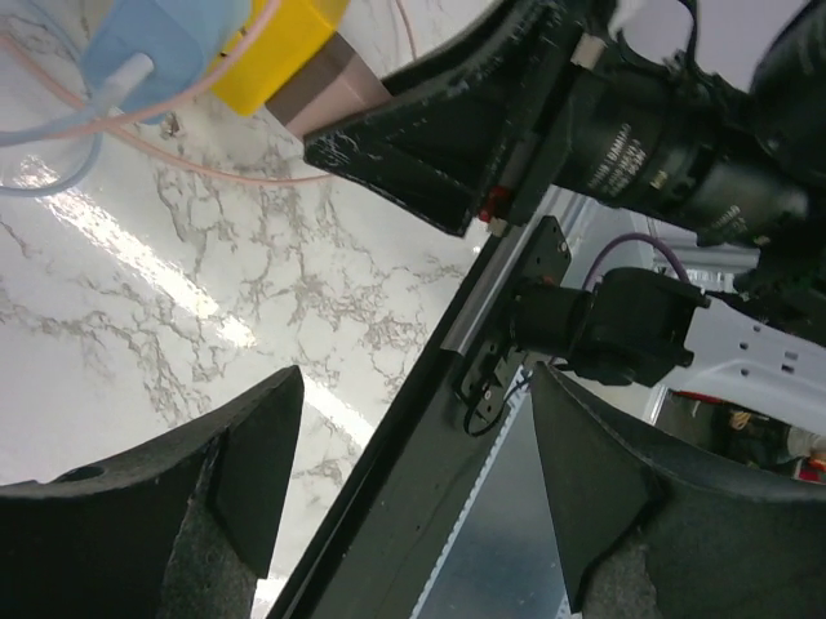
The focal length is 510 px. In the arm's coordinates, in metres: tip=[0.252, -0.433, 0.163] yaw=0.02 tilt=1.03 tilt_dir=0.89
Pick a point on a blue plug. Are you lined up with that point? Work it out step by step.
Blue plug: pixel (182, 32)
Spot straight below the gripper: (196, 316)
Error right in the image ≈ -0.037 m
Error up in the image ≈ 0.100 m
Image right, in the arm's axes = (cos(yaw), sin(yaw)) = (cos(0.02), sin(0.02)) = (1.000, 0.020)
Image up, in the arm's axes = (-sin(yaw), cos(yaw)) = (-0.020, 1.000)
Move = error right · image right + error up · image up = -0.037 · (1.000, 0.020) + 0.100 · (-0.020, 1.000) = (-0.039, 0.099) m
Goal = tip + move = (0.252, -0.433) + (-0.039, 0.099) = (0.213, -0.334) m
Distance to move = √((-0.039)² + 0.099²) = 0.106 m
Lined up (within 0.02 m)? 0.106 ≥ 0.02, so no
